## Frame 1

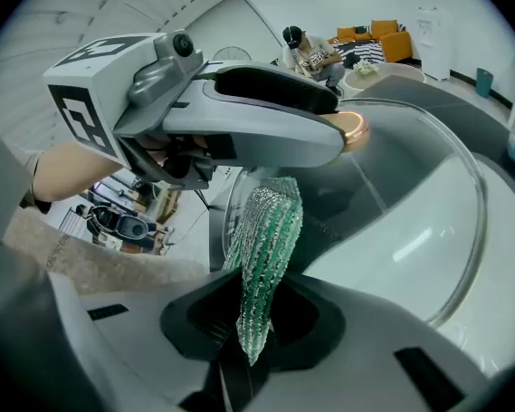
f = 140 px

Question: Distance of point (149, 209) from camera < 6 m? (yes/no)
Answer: yes

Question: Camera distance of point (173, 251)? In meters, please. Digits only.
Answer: 1.94

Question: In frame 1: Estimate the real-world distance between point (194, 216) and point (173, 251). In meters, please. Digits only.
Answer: 0.71

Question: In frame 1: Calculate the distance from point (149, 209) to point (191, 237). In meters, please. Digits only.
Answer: 2.95

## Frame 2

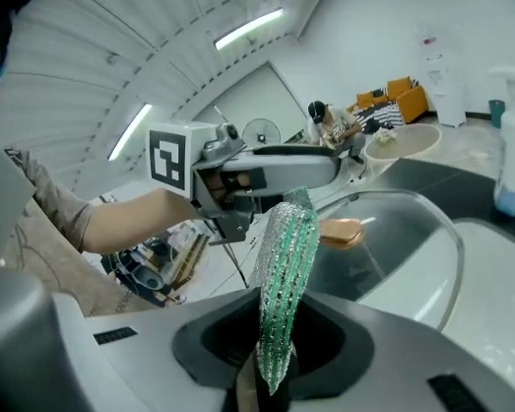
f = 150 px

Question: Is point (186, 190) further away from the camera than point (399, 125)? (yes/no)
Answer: no

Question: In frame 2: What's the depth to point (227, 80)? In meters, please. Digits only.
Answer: 2.95

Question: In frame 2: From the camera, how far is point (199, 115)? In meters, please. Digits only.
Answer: 3.40

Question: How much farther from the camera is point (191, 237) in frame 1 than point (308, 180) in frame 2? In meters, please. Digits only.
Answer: 1.67

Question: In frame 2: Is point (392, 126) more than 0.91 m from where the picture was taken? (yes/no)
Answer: yes

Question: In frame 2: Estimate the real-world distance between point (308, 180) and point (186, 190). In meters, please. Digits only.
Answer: 0.12

